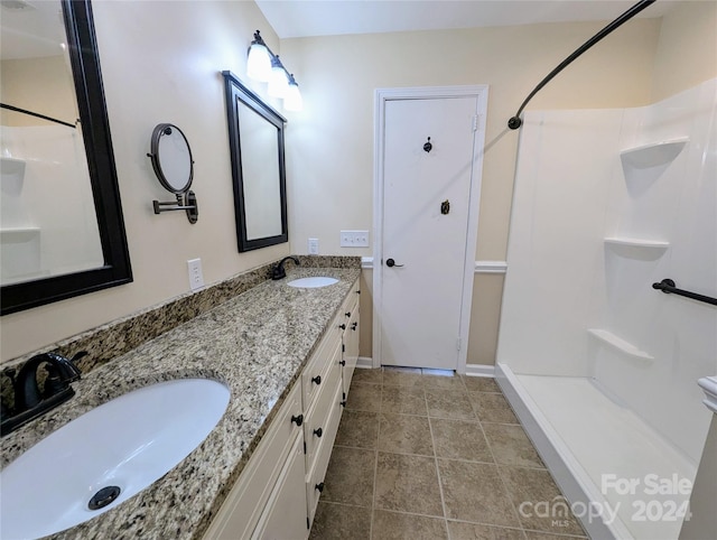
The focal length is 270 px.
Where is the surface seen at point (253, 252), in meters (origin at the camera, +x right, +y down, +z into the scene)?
(-0.65, -0.11, 1.68)

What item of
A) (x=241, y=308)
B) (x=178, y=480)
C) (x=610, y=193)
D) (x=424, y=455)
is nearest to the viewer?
(x=178, y=480)

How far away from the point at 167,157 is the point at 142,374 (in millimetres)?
771

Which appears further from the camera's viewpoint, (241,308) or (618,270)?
(618,270)

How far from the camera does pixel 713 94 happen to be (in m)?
1.33

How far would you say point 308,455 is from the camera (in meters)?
0.99

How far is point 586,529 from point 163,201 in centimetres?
221

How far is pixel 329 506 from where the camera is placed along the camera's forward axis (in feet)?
4.12

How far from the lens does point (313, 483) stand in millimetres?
1060

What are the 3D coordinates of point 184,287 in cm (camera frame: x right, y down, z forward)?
(-72, 7, 112)

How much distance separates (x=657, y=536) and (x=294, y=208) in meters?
2.57

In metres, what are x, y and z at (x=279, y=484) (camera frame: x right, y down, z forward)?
(-0.22, 0.59, 0.74)

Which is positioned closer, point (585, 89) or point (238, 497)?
point (238, 497)

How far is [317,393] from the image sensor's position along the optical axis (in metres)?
1.07

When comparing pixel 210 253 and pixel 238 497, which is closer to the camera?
pixel 238 497

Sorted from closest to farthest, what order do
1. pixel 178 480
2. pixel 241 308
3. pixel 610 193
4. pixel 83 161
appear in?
1. pixel 178 480
2. pixel 83 161
3. pixel 241 308
4. pixel 610 193

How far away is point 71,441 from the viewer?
1.87ft

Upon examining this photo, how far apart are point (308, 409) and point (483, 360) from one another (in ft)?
5.82

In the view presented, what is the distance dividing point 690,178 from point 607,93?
77 cm

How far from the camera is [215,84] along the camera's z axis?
1300 mm

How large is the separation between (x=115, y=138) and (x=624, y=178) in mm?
2672

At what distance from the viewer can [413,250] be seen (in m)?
2.12

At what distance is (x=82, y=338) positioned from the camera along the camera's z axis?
74 cm
